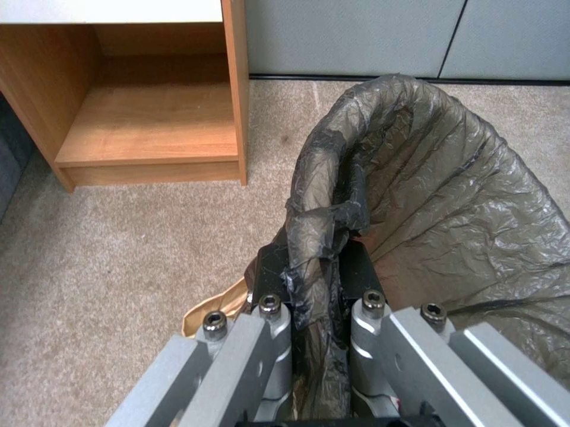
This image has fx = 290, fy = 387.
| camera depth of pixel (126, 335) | 0.49 m. |
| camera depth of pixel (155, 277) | 0.54 m. |
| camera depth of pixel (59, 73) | 0.60 m. |
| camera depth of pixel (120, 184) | 0.64 m. |
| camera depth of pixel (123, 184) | 0.64 m. |
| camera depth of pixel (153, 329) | 0.50 m. |
